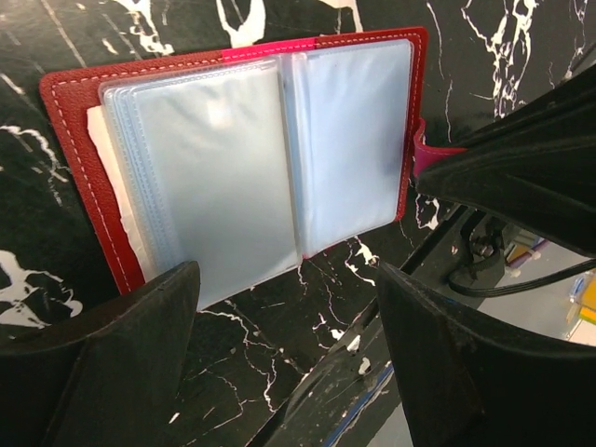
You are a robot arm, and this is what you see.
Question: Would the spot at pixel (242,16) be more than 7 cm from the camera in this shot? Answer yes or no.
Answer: Yes

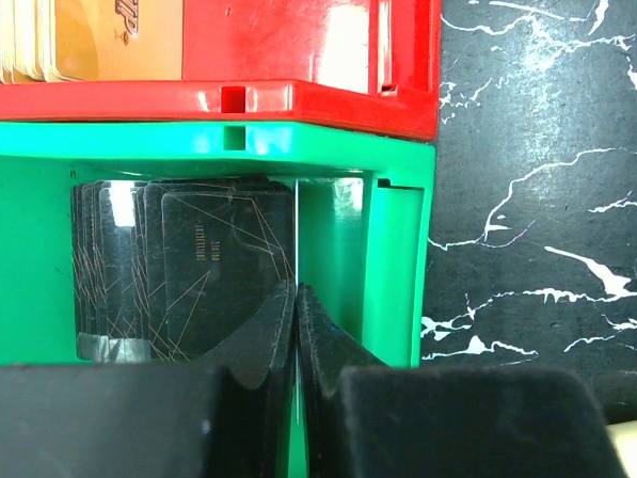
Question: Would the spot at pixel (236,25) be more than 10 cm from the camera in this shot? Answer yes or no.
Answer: Yes

